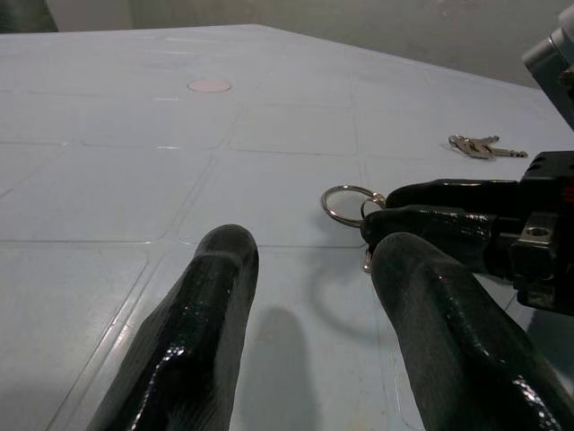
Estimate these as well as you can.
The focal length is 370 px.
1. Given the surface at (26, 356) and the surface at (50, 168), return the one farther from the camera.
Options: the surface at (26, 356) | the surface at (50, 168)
the surface at (50, 168)
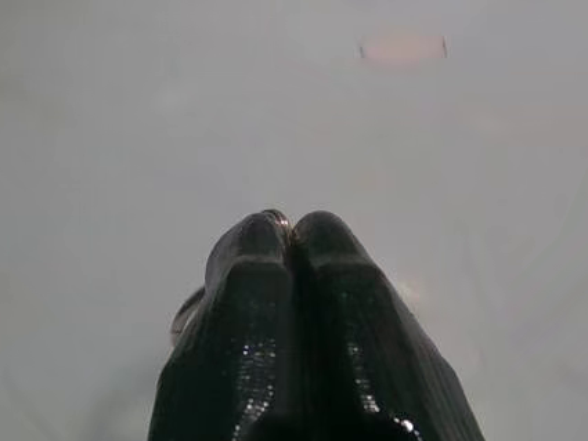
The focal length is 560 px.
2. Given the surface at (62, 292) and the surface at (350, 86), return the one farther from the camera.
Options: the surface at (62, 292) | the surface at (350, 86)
the surface at (350, 86)
